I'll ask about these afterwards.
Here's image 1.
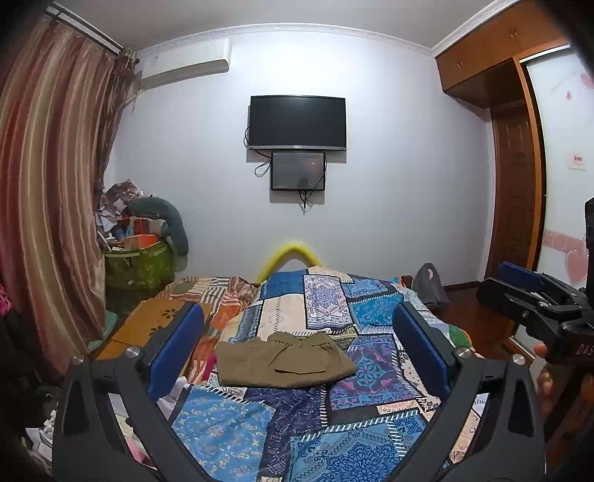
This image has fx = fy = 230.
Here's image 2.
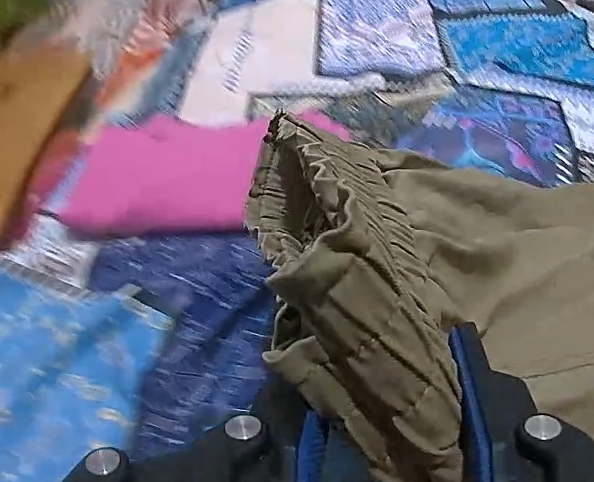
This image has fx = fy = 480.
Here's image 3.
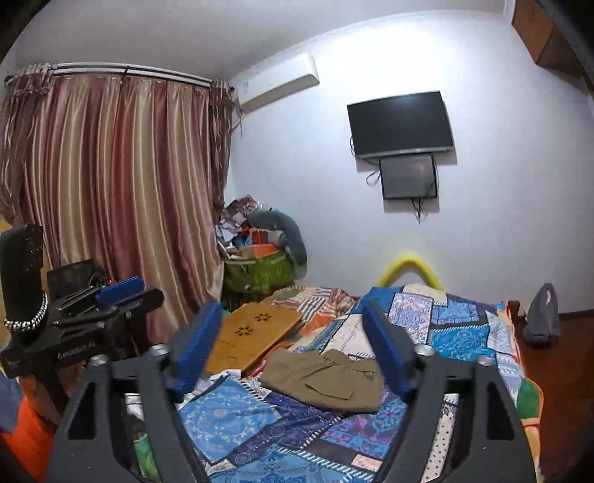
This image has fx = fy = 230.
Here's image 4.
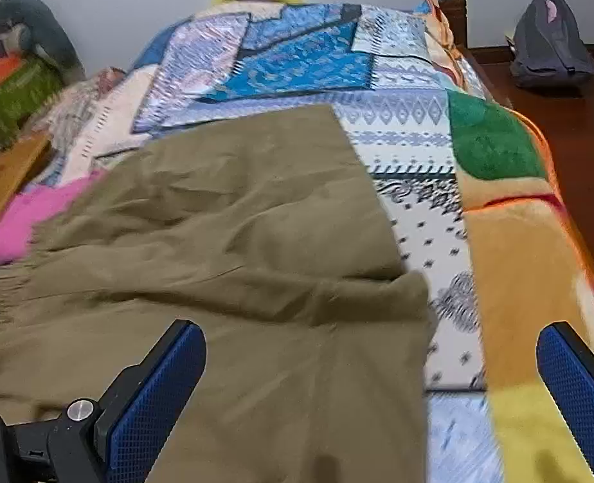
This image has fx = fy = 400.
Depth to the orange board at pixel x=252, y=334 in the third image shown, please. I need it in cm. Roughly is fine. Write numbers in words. ninety-one centimetres
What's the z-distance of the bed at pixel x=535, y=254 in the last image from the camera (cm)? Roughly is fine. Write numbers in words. twenty-seven centimetres
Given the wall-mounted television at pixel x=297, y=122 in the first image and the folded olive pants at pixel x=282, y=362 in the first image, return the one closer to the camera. the folded olive pants
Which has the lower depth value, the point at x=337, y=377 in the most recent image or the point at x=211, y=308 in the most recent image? the point at x=337, y=377 in the most recent image
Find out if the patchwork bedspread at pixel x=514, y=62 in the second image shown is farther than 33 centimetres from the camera yes
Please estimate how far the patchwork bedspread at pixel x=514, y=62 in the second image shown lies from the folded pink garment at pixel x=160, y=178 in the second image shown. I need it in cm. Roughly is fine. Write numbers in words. thirty-eight centimetres
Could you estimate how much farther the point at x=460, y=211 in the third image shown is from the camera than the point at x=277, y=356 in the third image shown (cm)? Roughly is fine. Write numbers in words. sixty-one centimetres
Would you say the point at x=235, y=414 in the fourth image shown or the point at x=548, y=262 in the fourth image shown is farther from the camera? the point at x=548, y=262 in the fourth image shown
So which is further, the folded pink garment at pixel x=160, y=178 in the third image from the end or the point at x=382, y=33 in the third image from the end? the point at x=382, y=33 in the third image from the end
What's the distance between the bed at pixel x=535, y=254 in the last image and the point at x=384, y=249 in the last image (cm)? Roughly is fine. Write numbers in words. thirteen centimetres
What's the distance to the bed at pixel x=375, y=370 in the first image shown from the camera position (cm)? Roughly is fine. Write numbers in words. forty-eight centimetres
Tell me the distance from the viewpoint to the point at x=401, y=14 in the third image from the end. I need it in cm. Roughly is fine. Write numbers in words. sixty-one centimetres
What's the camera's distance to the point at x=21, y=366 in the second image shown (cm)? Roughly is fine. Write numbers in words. twenty-five centimetres
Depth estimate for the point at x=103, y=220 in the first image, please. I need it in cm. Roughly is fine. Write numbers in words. one hundred thirty centimetres
